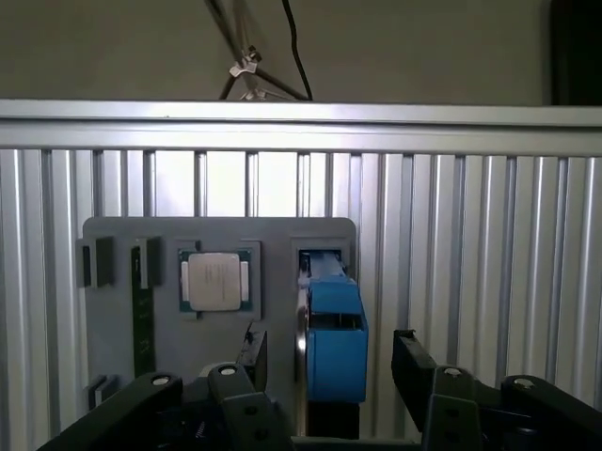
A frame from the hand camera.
toward the small square white-topped chip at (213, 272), the camera-relative depth direction for the blue bracket: farther
With the small square white-topped chip as the reference, the blue bracket lies to the right in the picture.
